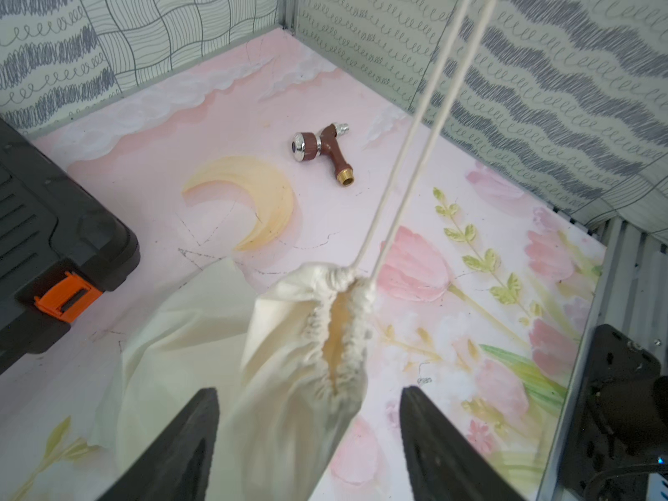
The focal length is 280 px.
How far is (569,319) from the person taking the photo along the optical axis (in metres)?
0.40

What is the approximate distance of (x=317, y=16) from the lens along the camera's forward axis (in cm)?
60.2

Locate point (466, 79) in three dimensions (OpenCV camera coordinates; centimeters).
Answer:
(23.2, -28.5, 51.7)

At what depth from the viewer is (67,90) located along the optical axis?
0.38 m

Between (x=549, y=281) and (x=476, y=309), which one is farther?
(x=549, y=281)

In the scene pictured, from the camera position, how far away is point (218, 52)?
522mm

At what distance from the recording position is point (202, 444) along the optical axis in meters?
0.08

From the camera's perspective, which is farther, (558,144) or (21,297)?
(558,144)

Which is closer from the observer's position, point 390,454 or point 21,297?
point 21,297

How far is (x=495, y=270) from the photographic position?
1.353ft

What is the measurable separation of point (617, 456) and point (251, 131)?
1.882ft

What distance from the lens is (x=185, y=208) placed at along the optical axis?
353 millimetres

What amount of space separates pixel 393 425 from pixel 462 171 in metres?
0.38

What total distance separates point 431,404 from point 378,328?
0.26 metres

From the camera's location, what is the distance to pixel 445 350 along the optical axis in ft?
1.13

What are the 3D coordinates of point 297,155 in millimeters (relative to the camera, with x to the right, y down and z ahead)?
(-56, -134, 413)

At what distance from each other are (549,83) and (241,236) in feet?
1.67

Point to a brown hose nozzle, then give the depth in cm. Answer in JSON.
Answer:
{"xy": [323, 149], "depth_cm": 42.6}
